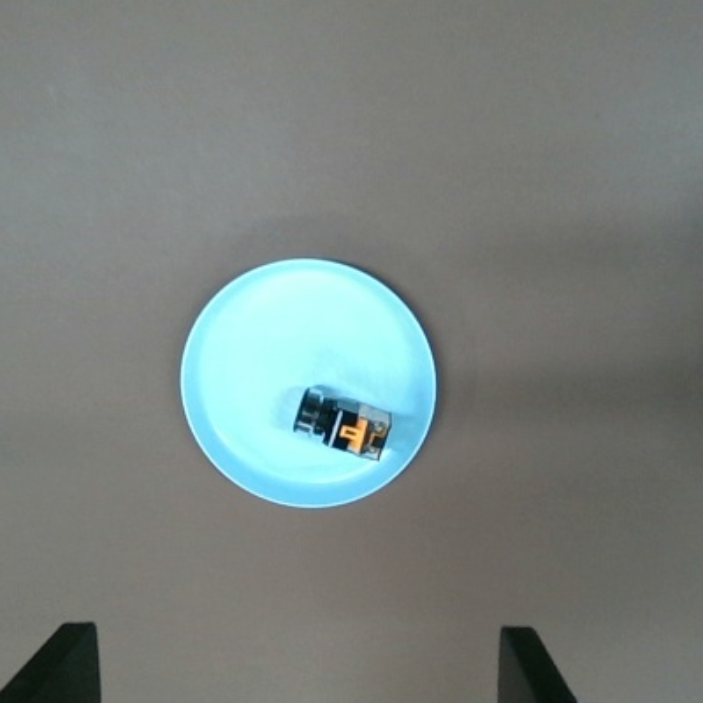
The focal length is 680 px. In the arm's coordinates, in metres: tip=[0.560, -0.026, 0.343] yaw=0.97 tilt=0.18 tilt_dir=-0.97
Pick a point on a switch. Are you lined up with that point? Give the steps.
Switch: pixel (345, 422)
Going straight down, the gripper lands at: (357, 373)
Offset right in the picture ≈ -0.007 m
Offset up in the picture ≈ -0.028 m
Picture right, in the arm's axes = (cos(yaw), sin(yaw)) = (cos(0.97), sin(0.97)) = (0.565, 0.825)
Picture up, in the arm's axes = (-sin(yaw), cos(yaw)) = (-0.825, 0.565)
Move = offset right × picture right + offset up × picture up = -0.007 × (0.565, 0.825) + (-0.028) × (-0.825, 0.565) = (0.019, -0.022) m
Target = tip + move = (0.560, -0.026) + (0.019, -0.022) = (0.579, -0.048) m
Length of the move = √(0.019² + (-0.022)²) = 0.029 m
Lined up (within 0.02 m)? 0.029 ≥ 0.02, so no
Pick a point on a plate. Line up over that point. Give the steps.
Plate: pixel (248, 355)
Going straight down, the gripper lands at: (357, 373)
Offset right in the picture ≈ -0.080 m
Offset up in the picture ≈ 0.013 m
Picture right, in the arm's axes = (cos(yaw), sin(yaw)) = (cos(0.97), sin(0.97)) = (0.565, 0.825)
Picture up, in the arm's axes = (-sin(yaw), cos(yaw)) = (-0.825, 0.565)
Move = offset right × picture right + offset up × picture up = -0.080 × (0.565, 0.825) + 0.013 × (-0.825, 0.565) = (-0.056, -0.059) m
Target = tip + move = (0.560, -0.026) + (-0.056, -0.059) = (0.504, -0.085) m
Length of the move = √((-0.056)² + (-0.059)²) = 0.081 m
Lined up already (within 0.02 m)? 0.081 ≥ 0.02, so no
